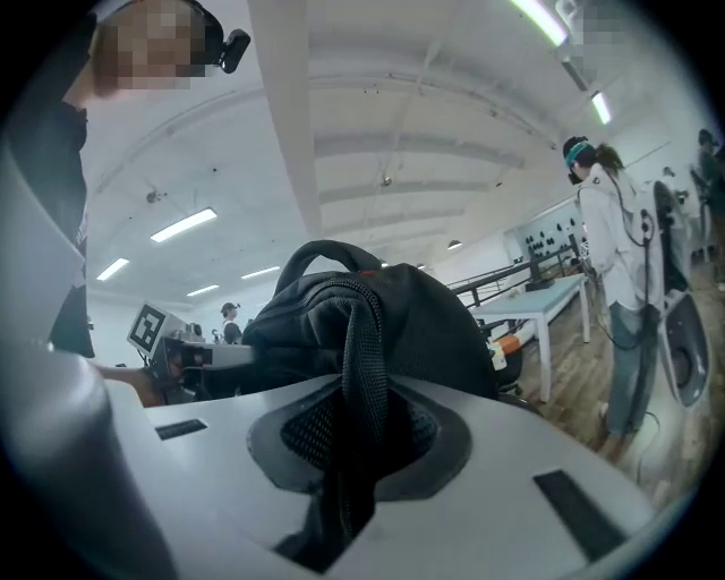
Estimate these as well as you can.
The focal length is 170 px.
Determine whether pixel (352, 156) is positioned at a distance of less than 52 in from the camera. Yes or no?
no
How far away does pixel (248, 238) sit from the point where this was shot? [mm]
I'd say 4186 mm.
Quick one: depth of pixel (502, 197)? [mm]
Maybe 4444 mm.
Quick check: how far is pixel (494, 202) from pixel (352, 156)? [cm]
Straight line: 526.8 cm.
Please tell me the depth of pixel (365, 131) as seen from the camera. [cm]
I'd estimate 217.2 cm.
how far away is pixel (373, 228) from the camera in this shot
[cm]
The depth is 564.3 cm.
